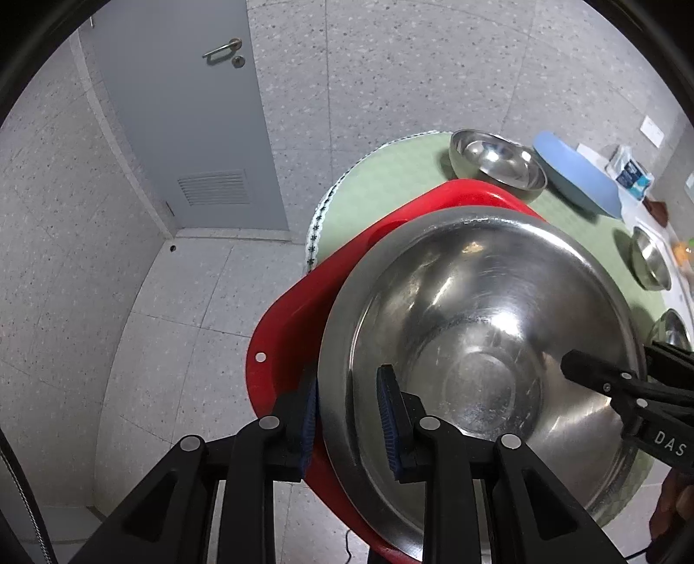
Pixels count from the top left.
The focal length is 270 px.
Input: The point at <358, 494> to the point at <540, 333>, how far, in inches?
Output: Around 7.4 inches, point to point.
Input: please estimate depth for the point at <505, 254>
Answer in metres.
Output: The point at <505, 254> sits about 0.167 metres away.
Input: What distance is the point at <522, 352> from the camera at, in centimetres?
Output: I'd say 18.3 centimetres.
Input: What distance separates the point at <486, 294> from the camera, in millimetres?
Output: Depth: 183 millimetres.
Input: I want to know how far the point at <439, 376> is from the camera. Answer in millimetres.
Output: It's roughly 177 millimetres from the lens.
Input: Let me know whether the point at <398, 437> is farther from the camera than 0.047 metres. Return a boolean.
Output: True
